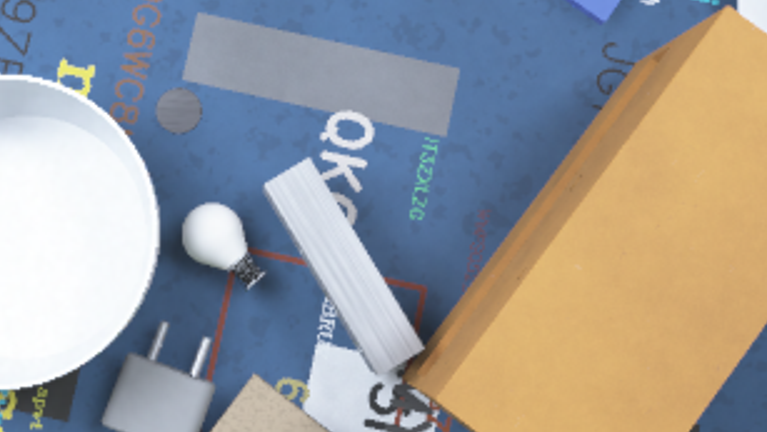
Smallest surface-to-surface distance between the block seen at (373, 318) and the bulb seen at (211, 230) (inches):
0.6 inches
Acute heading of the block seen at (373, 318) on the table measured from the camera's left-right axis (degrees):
59 degrees
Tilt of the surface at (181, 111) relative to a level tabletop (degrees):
0 degrees
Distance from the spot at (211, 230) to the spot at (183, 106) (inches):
2.4 inches
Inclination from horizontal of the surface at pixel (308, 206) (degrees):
0 degrees
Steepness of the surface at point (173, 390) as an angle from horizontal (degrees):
1 degree
